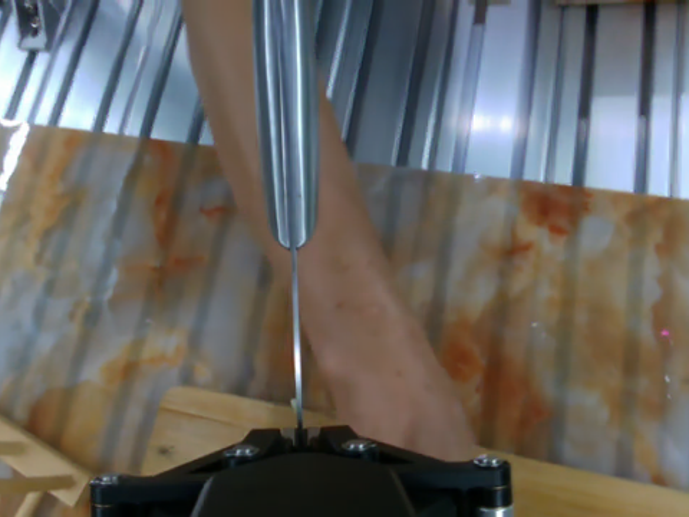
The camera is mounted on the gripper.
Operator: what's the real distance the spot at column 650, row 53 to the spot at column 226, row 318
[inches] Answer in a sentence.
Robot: distance from the spot at column 650, row 53 to the spot at column 226, row 318 is roughly 14.1 inches
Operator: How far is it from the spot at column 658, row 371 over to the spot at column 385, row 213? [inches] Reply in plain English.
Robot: Straight-line distance, the spot at column 658, row 371 to the spot at column 385, row 213: 7.8 inches.
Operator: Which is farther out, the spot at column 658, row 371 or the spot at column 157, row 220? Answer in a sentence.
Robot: Given the spot at column 658, row 371 and the spot at column 157, row 220, the farther one from the lens is the spot at column 157, row 220.
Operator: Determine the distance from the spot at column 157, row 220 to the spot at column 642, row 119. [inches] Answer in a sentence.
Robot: A string stretched from the spot at column 157, row 220 to the spot at column 642, row 119 would measure 13.9 inches.
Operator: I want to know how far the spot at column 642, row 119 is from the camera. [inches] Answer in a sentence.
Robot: The spot at column 642, row 119 sits 18.3 inches from the camera.
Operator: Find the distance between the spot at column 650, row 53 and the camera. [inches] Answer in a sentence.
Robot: In this image, the depth of the spot at column 650, row 53 is roughly 19.0 inches.
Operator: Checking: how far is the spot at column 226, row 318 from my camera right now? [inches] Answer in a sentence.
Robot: Relative to the camera, the spot at column 226, row 318 sits at a depth of 17.6 inches.
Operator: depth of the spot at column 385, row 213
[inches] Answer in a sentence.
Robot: Looking through the camera, the spot at column 385, row 213 is about 18.2 inches away.
